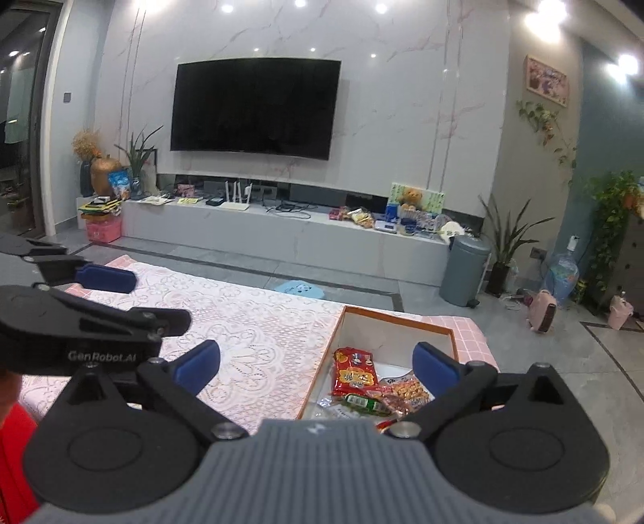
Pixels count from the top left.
can see the curved black television: Yes.
red bag (x, y): (356, 373)
the green-labelled packet distance from lens: 42 cm.
Euclidean the surface at (222, 328)–the surface at (67, 218): 295 cm.
larger camera distance the box at pixel (396, 341) or the surface at (132, 83): The surface at (132, 83).
